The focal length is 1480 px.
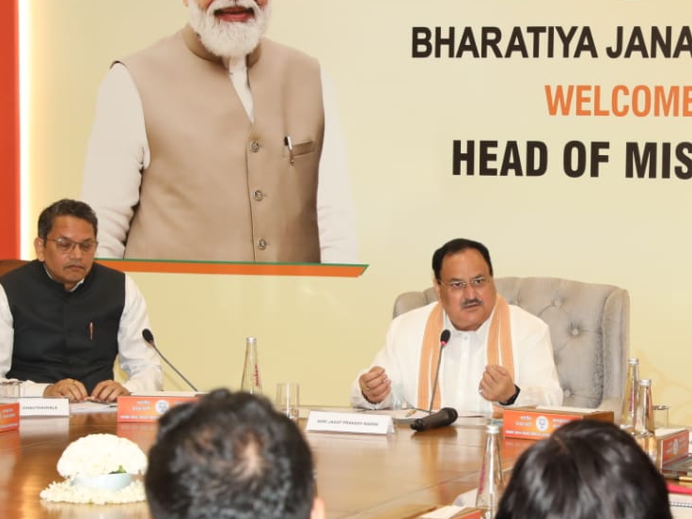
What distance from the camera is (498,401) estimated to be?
4.45 metres

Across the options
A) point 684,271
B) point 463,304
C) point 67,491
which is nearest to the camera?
point 67,491

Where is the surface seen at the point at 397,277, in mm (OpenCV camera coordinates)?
(220, 79, 6368)

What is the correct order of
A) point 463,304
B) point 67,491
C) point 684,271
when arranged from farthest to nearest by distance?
point 684,271 > point 463,304 > point 67,491

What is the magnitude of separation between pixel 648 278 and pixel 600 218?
0.32 metres

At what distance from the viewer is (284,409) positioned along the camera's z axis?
3.96 m

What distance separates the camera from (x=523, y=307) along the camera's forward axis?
518 cm

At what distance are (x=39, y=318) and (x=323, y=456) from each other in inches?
68.2

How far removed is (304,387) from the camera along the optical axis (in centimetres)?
648

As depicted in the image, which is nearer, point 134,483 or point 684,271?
point 134,483

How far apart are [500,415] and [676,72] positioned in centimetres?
216

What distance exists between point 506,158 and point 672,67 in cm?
78

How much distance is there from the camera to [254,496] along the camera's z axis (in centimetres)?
148

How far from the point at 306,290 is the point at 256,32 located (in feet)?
3.72

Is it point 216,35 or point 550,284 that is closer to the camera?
point 550,284

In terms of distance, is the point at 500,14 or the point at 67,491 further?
the point at 500,14

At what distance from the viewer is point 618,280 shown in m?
6.08

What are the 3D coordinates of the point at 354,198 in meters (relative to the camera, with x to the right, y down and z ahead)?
(0.04, -0.26, 6.43)

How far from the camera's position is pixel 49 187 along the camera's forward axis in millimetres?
6883

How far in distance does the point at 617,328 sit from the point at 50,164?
3.00 metres

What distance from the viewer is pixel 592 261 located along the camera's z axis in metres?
6.10

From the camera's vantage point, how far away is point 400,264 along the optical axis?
635 centimetres

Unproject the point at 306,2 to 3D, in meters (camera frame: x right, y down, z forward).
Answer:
(-0.16, -1.10, 6.50)
